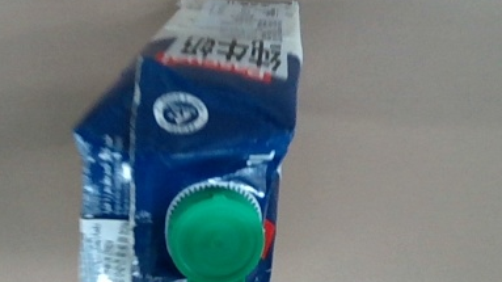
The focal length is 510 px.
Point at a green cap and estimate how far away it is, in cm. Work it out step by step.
Pixel: (215, 221)
Edge pixels: (167, 241), (264, 241)
Span in pixels = 264 - 167 = 97 px
True span ≈ 3.1 cm
Depth = focal length × true span / span in pixels = 510 × 3.1 / 97 = 16.3 cm
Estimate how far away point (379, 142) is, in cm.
35.6
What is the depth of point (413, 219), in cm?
38.1
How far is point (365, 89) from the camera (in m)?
0.341
